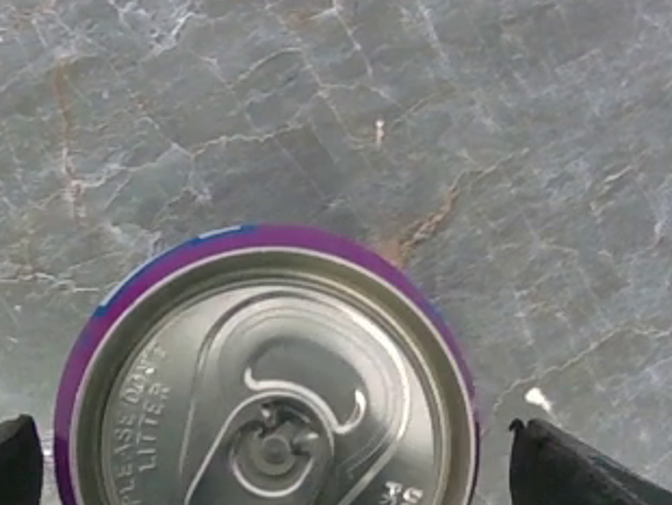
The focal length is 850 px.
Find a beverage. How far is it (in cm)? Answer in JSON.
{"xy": [267, 425], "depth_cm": 11.3}
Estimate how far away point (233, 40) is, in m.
0.229
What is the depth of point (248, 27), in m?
0.229
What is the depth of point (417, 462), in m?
0.116
